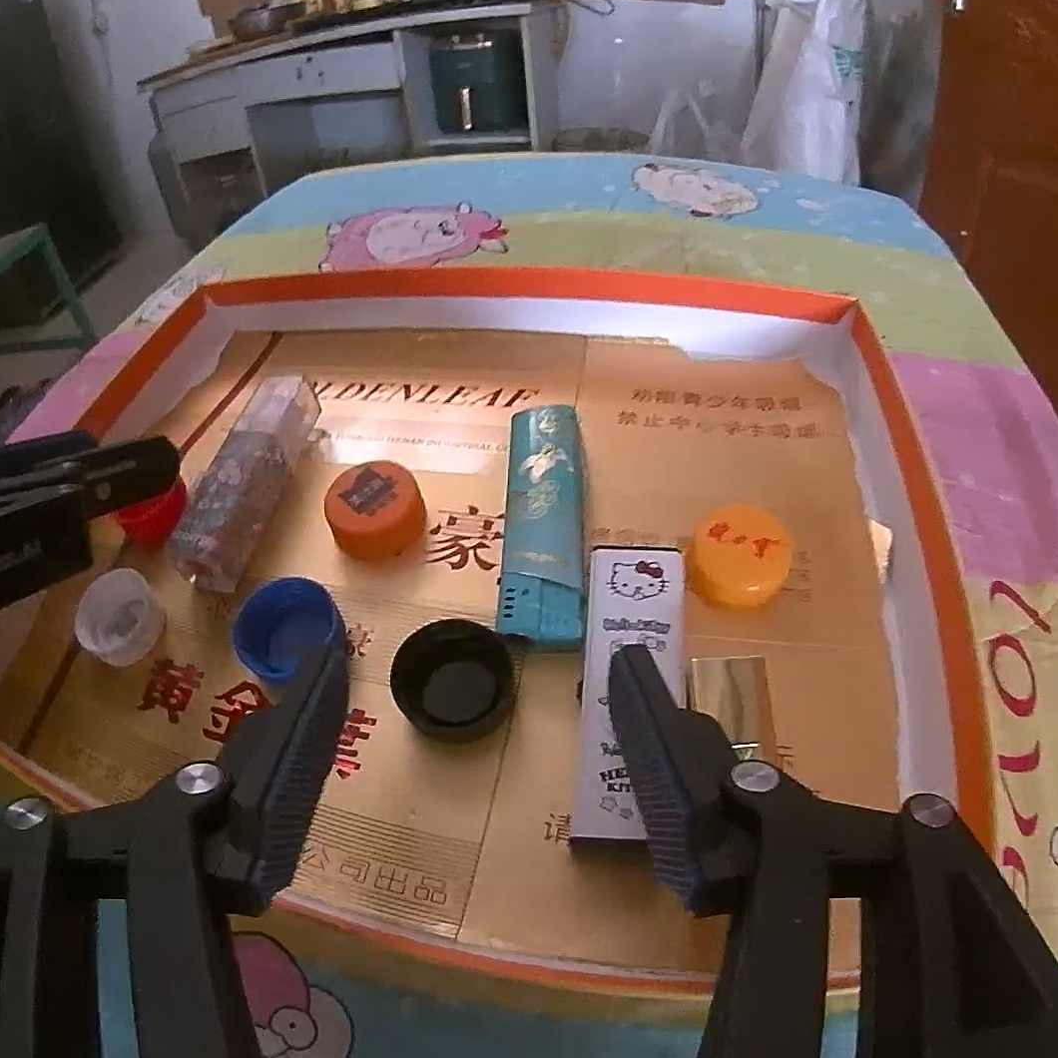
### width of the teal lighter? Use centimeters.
around 2.2 cm

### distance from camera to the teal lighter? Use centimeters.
around 15.9 cm

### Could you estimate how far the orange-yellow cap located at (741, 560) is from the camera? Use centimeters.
around 15.4 cm

